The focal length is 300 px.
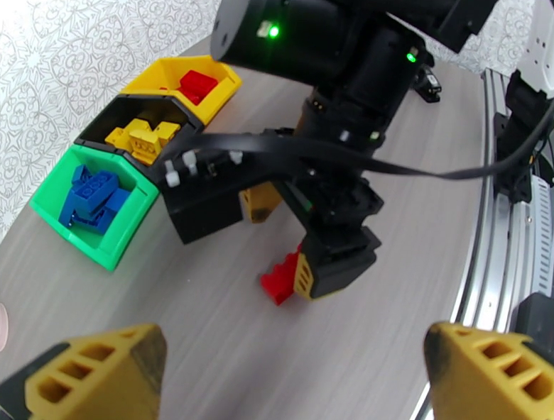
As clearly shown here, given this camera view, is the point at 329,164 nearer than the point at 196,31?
Yes

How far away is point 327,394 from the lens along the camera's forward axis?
8.97 inches

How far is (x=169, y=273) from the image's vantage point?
31.7 centimetres

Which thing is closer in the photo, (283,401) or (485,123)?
(283,401)

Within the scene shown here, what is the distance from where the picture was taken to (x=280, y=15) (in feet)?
0.342

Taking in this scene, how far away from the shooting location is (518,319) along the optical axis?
0.222 m

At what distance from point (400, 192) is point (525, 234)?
192 mm

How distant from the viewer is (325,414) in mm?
216

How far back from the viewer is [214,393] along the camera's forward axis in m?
0.237

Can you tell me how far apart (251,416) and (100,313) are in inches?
8.39

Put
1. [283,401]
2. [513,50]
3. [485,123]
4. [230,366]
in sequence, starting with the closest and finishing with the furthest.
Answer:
[283,401]
[230,366]
[485,123]
[513,50]

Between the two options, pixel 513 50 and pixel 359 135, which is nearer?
pixel 359 135

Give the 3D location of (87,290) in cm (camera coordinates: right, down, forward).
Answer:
(-24.8, 10.6, 31.1)

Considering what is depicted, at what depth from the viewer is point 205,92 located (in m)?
0.442

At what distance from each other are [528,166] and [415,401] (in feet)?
1.202

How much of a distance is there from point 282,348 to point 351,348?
2.59 inches

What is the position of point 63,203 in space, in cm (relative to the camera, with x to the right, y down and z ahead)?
(-33.0, -0.8, 36.2)

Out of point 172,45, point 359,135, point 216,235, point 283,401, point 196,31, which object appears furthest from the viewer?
point 196,31

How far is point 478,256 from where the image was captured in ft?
0.916

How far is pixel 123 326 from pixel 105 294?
54 mm

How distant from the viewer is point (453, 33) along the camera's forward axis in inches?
4.30

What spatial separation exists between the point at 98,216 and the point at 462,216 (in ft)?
1.537

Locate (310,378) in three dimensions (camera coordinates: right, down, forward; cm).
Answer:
(2.9, 15.6, 23.9)
